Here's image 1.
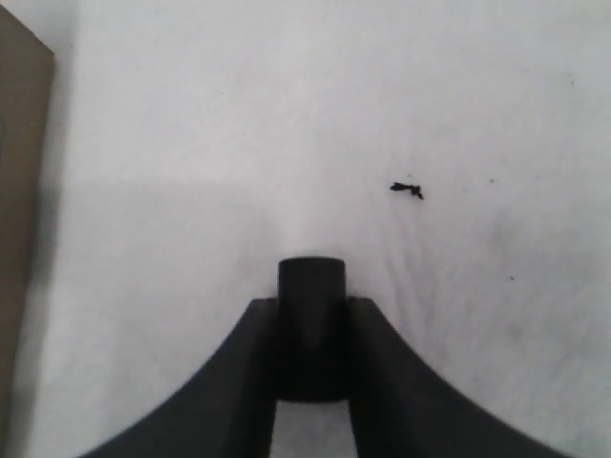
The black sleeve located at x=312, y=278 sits 0.108 m from the camera.
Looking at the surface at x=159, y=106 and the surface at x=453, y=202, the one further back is the surface at x=159, y=106.
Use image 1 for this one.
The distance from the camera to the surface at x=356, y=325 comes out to 0.100 m.
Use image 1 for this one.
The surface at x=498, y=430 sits 0.065 m from the camera.
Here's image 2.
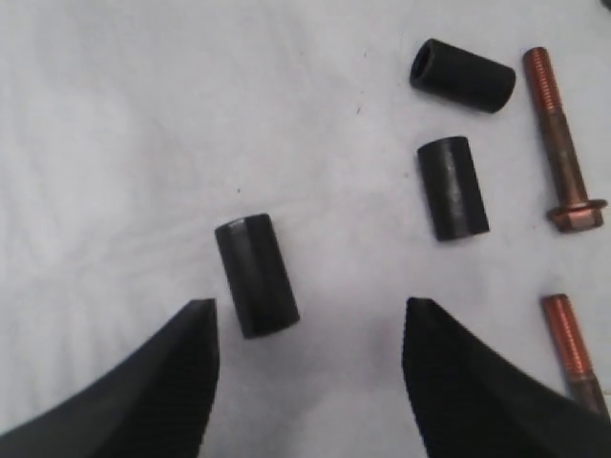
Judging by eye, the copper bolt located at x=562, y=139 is 0.171 m from the camera.
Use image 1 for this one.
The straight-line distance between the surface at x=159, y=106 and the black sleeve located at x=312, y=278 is 0.070 m.
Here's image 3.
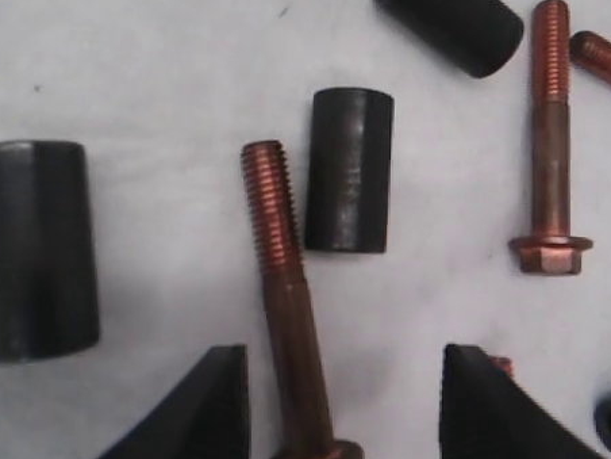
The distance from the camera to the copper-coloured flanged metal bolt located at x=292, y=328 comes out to 0.130 m.
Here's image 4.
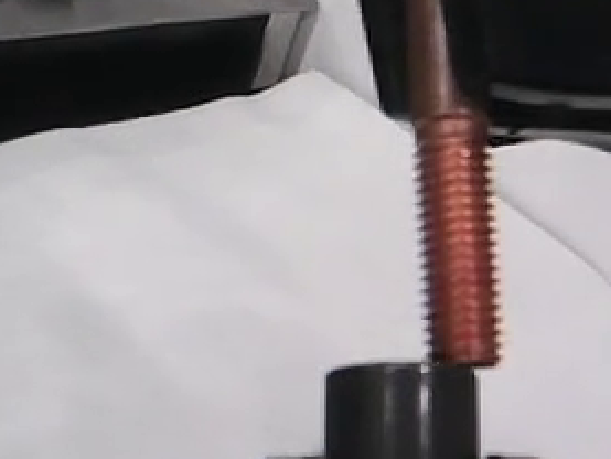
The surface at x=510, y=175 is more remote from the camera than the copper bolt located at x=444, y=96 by 0.715 m.
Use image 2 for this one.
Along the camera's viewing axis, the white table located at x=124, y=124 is 0.142 m out.
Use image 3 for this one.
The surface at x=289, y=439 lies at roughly 0.132 m from the camera.
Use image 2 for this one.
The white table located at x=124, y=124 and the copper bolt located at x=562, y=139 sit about 0.149 m from each other.
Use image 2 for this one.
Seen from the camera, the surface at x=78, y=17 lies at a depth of 0.144 m.
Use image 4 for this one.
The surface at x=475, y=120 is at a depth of 0.127 m.
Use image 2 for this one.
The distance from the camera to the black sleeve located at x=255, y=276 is 0.132 m.
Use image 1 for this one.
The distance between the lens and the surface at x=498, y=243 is 0.114 m.
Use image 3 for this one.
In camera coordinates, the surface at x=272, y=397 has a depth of 0.136 m.
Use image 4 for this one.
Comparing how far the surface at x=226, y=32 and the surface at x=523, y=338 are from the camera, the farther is the surface at x=226, y=32.
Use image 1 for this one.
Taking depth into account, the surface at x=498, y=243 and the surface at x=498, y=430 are 0.057 m apart.
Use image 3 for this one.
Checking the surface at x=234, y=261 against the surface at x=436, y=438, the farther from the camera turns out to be the surface at x=436, y=438.
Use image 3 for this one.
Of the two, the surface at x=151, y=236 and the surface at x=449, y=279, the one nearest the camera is the surface at x=151, y=236.
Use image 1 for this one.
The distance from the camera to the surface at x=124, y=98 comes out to 0.141 m.
